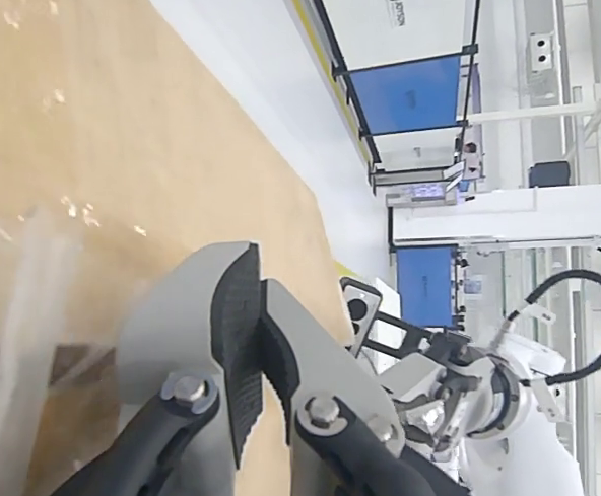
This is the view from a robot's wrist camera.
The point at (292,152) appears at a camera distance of 3.10 m.
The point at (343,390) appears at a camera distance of 0.10 m.
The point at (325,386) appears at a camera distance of 0.10 m.
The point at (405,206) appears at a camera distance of 7.55 m.
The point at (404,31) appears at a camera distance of 3.54 m.
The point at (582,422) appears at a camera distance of 8.68 m.
